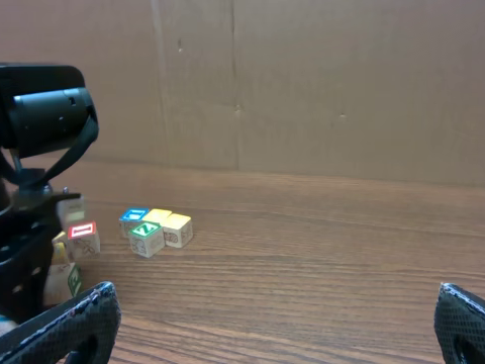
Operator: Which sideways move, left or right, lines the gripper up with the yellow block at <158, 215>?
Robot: Left.
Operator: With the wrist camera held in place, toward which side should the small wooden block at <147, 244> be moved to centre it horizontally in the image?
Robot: Right.
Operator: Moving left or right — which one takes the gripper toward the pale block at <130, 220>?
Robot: Left.
